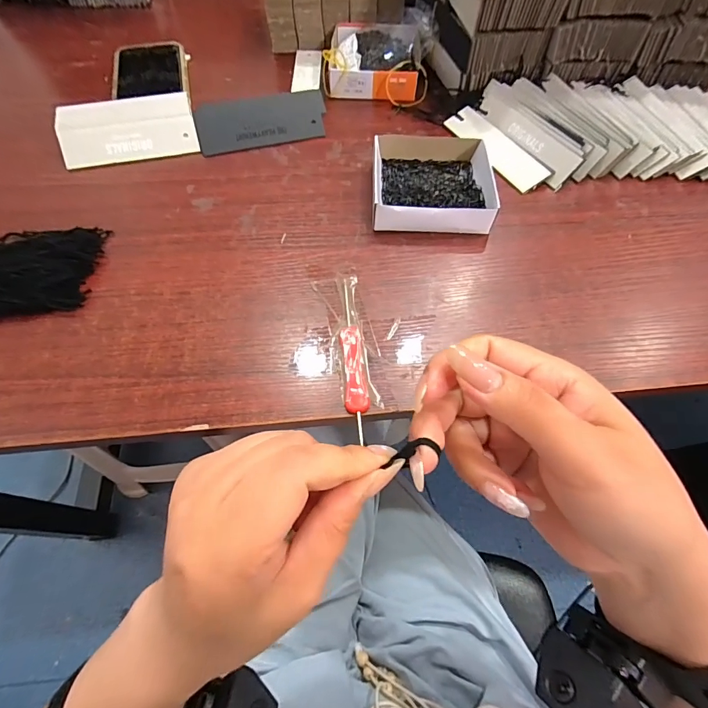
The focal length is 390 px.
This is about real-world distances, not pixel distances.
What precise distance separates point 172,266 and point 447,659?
15.43 inches

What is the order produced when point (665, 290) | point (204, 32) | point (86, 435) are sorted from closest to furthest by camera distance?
point (86, 435) < point (665, 290) < point (204, 32)

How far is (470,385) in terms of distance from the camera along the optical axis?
13.5 cm

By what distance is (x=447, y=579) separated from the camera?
1.186ft

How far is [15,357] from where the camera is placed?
11.04 inches

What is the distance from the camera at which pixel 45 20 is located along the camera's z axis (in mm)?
553

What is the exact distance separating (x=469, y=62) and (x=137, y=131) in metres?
0.344

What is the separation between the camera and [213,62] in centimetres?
48.5

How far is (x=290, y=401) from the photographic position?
0.265m

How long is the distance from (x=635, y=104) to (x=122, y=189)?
524 millimetres

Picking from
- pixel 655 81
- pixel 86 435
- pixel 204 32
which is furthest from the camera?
pixel 204 32

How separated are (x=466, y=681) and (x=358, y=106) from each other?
0.562 meters

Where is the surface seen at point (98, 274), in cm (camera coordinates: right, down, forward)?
(-20.8, -6.5, 31.6)

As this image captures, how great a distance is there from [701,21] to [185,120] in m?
0.517

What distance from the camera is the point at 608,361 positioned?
11.16 inches

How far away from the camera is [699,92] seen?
1.368 ft

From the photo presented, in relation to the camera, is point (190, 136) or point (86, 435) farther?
point (190, 136)

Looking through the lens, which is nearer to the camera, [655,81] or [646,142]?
[646,142]

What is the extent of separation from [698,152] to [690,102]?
0.084 m

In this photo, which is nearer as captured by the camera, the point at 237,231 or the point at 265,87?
the point at 237,231

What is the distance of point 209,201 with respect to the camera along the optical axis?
1.194 feet

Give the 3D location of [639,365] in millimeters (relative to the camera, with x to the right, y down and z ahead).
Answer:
(206, 9, 280)

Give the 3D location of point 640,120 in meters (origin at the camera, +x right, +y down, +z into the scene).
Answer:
(0.284, -0.231, 0.384)
